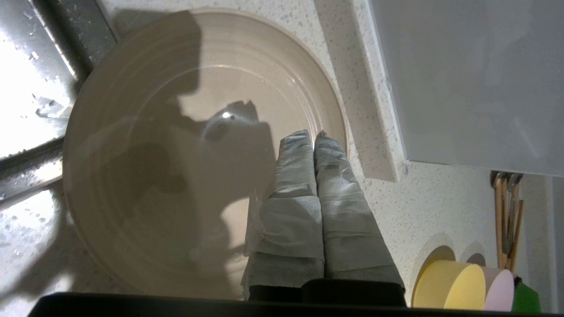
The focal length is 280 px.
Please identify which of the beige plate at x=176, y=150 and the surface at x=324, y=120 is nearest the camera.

The beige plate at x=176, y=150, by the look of it.

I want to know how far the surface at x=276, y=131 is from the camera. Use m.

I'd estimate 0.23 m.

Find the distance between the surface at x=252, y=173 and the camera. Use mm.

It's 224 mm away.

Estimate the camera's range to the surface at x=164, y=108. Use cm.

Estimated at 19 cm.

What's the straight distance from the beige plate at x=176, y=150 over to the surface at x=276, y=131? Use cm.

roughly 8 cm

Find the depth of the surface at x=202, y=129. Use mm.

It's about 205 mm away.

